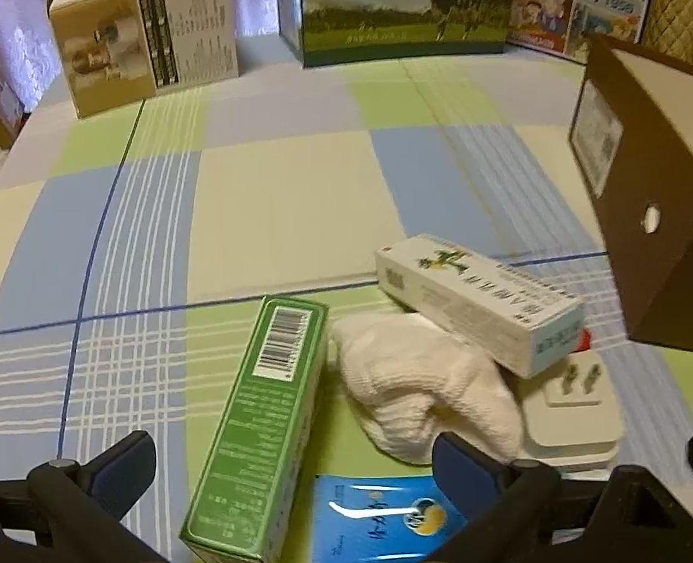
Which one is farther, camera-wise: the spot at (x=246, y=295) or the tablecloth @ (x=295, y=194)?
the tablecloth @ (x=295, y=194)

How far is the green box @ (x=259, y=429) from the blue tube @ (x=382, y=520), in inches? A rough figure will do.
approximately 3 in

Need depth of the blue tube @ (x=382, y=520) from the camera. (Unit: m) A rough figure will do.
approximately 0.19 m

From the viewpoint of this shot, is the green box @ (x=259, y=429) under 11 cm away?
no

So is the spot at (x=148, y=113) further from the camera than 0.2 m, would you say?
yes

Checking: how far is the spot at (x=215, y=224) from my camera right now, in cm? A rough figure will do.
approximately 33 cm

